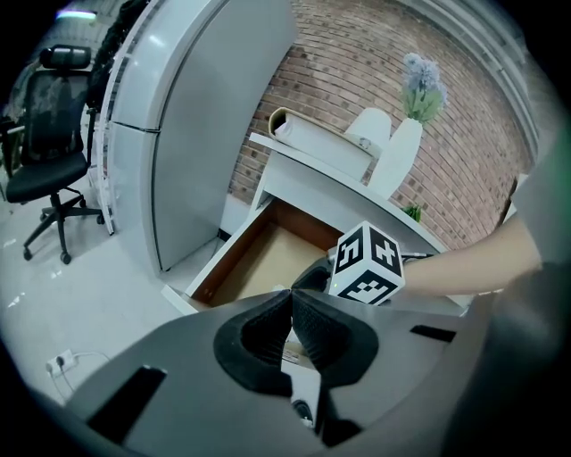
**Question:** Depth reading at the point at x=405, y=188?
**Answer:** Roughly 63.0 cm from the viewpoint.

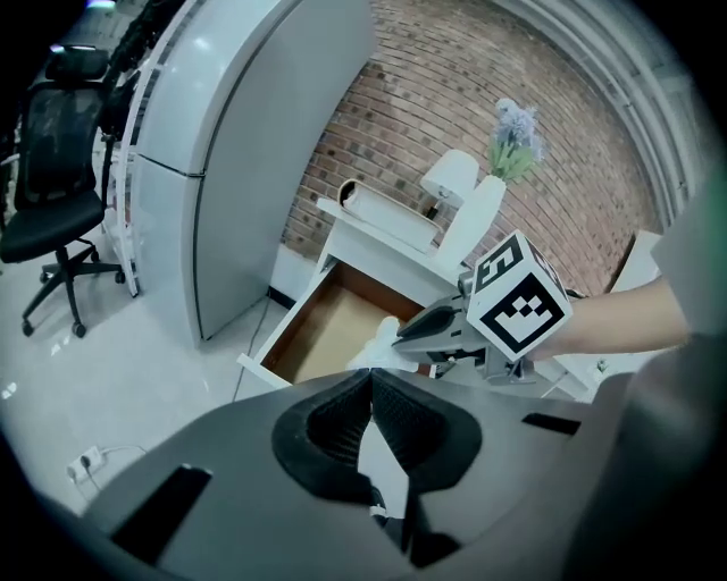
**Question:** Depth reading at the point at x=216, y=269?
**Answer:** Roughly 49.2 cm from the viewpoint.

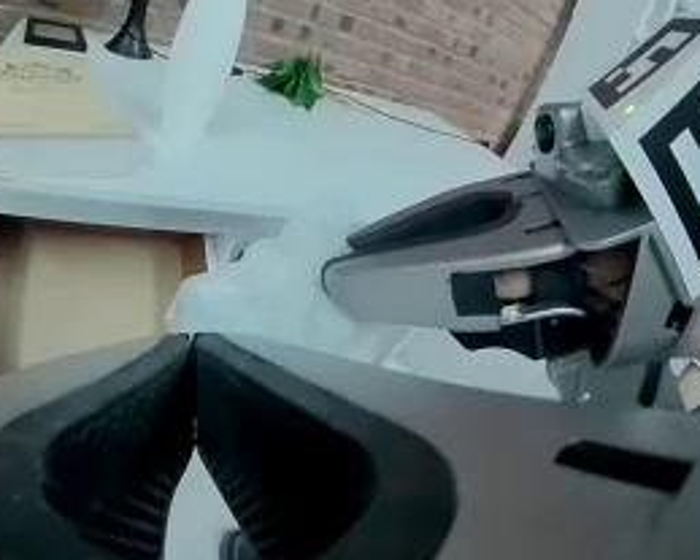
**Question:** Depth reading at the point at x=314, y=188?
**Answer:** Roughly 51.6 cm from the viewpoint.

